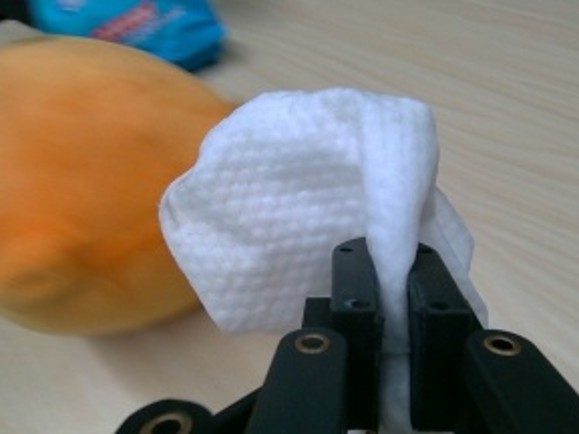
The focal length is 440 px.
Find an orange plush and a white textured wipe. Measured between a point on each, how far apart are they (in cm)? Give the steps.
Orange plush: at (75, 121), depth ≈ 14.1 cm
White textured wipe: at (312, 175), depth ≈ 10.7 cm
Offset in the image plane ≈ 8.2 cm
Depth offset = 14.1 - 10.7 = 3.4 cm
Distance = √(offset in the image plane² + depth offset²) = √(8.2² + 3.4²) = 8.9 cm
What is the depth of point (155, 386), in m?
0.185
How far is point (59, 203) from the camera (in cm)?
13.4
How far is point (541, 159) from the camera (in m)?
0.251
